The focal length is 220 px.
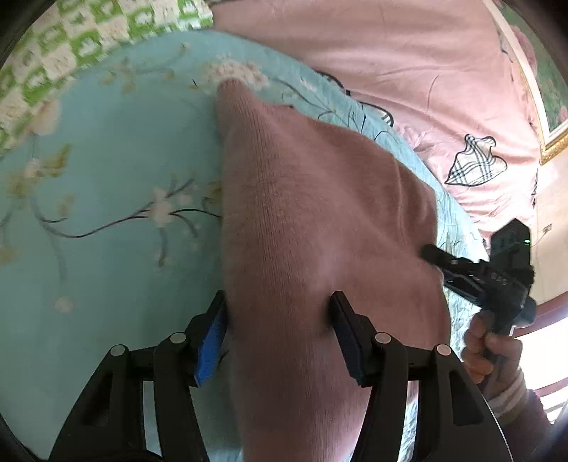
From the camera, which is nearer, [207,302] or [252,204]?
[252,204]

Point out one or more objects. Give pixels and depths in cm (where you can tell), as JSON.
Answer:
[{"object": "teal floral bedspread", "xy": [107, 213], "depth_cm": 12.1}, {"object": "pink quilt", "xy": [391, 64], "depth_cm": 20.3}, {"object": "mauve knit garment", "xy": [302, 213], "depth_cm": 11.6}, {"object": "green-and-white checked cloth", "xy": [71, 46]}]

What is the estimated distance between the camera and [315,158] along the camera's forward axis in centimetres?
15.7

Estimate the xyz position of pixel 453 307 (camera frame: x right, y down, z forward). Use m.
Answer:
(0.336, 0.137, 0.312)

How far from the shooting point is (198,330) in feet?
0.263

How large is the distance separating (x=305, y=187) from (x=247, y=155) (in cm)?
4.0

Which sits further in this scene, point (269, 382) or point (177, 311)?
point (177, 311)

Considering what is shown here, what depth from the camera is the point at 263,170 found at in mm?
120

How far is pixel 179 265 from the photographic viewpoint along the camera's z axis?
0.140 meters

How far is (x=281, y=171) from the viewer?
12.1 centimetres

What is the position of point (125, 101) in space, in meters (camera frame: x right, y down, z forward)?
(-0.141, -0.123, 0.132)

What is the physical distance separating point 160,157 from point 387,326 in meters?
0.210

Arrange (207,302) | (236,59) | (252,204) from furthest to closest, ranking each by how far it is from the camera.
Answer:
(236,59) > (207,302) > (252,204)

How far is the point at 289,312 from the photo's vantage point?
0.096 meters

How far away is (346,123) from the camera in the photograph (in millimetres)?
250

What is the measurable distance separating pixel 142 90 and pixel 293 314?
0.734ft

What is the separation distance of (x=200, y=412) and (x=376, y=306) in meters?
0.143

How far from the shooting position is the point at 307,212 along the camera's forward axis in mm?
119
